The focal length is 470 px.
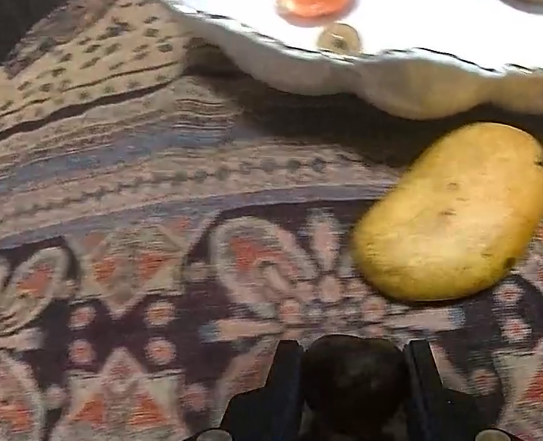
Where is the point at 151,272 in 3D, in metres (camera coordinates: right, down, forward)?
(-0.047, 0.020, 0.176)

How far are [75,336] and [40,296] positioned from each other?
0.093ft

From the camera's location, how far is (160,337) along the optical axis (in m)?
0.16

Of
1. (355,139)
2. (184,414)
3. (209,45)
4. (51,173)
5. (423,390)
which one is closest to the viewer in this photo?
(423,390)

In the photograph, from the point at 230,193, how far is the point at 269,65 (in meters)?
0.06

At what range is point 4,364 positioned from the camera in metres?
0.16

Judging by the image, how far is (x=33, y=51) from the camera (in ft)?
0.95

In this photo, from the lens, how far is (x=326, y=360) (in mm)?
107

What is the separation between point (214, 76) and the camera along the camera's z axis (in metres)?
0.23

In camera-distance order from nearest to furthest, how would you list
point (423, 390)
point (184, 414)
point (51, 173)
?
1. point (423, 390)
2. point (184, 414)
3. point (51, 173)

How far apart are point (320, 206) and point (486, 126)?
0.228 feet

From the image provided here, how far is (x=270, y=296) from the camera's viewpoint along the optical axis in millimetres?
163

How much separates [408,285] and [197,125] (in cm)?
12.6

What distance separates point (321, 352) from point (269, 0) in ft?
0.66

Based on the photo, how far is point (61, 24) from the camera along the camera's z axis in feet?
0.99

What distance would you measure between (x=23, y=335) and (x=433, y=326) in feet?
0.52

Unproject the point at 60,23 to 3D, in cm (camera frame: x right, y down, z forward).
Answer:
(-16.4, -14.5, 30.5)

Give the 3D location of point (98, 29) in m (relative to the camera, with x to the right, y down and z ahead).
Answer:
(-0.123, -0.129, 0.287)

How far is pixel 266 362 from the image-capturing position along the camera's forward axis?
0.492 ft

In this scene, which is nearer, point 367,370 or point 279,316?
point 367,370

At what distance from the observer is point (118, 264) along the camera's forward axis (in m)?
0.18

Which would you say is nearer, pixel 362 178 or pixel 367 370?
pixel 367 370

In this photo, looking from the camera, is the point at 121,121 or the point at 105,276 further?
the point at 121,121
